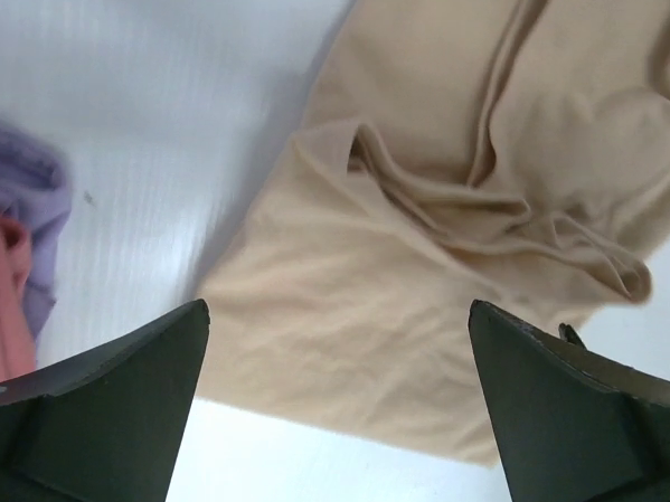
Compute the depth of the spot at x=9, y=360 in camera coordinates.
A: 7.3 in
B: 14.6 in
A
Does the spot at x=91, y=445 lie beyond 2 in of the camera?
A: No
B: Yes
B
I want the one farther from the camera, the spot at x=181, y=416 or the spot at x=57, y=432.
A: the spot at x=57, y=432
B: the spot at x=181, y=416
B
